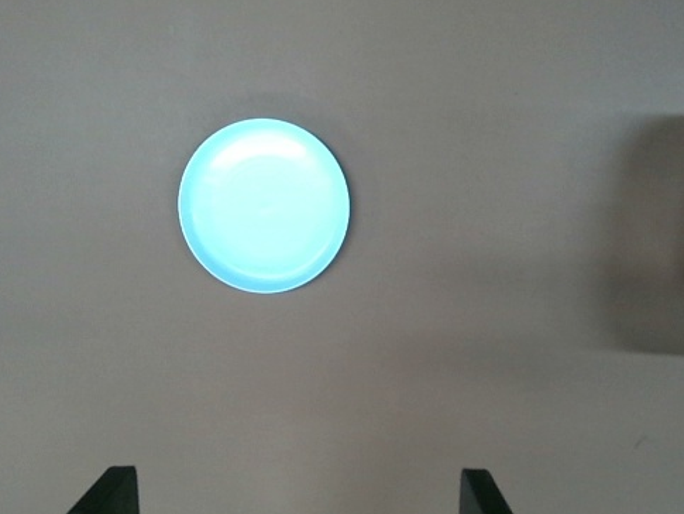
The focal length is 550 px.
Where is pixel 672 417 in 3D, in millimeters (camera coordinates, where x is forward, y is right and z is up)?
(622, 381, -185)

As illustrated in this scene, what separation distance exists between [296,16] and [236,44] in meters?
0.070

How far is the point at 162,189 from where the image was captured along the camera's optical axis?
2.002ft

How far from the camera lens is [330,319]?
622 mm

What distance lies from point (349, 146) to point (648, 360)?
16.29 inches

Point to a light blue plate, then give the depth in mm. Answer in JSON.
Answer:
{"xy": [264, 204], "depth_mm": 602}

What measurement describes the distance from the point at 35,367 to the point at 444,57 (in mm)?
589

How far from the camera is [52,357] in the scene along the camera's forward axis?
641mm

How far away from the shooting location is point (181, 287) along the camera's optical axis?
24.56 inches

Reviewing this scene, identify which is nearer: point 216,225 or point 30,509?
point 216,225

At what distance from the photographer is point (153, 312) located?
62.9 centimetres

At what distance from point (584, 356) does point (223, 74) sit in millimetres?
506

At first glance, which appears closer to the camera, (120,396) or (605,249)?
(605,249)

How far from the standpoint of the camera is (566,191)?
0.594m

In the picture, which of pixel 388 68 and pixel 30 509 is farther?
pixel 30 509

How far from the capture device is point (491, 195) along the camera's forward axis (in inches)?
23.55

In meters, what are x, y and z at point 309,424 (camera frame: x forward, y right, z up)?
(0.640, -0.039, -0.199)

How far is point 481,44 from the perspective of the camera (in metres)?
0.579
